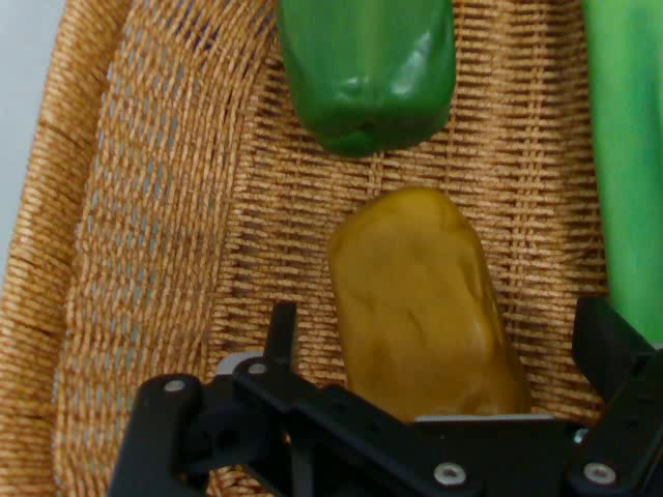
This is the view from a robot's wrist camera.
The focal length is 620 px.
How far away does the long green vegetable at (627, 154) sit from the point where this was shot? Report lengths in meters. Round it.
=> 0.20 metres
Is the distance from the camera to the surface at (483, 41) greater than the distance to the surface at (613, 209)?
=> yes
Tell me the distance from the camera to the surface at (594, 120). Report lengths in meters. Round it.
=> 0.21 metres
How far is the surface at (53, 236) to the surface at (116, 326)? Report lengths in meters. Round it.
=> 0.04 metres
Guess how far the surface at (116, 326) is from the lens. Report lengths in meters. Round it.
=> 0.22 metres
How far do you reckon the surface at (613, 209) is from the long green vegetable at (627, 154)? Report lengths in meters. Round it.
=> 0.02 metres
